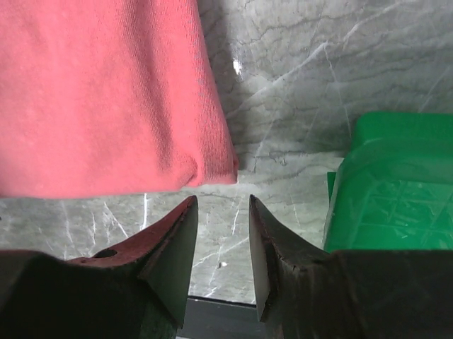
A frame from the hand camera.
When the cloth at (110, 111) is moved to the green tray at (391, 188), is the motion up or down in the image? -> down
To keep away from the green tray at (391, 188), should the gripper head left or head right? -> left
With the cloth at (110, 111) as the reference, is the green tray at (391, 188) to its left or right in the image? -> right
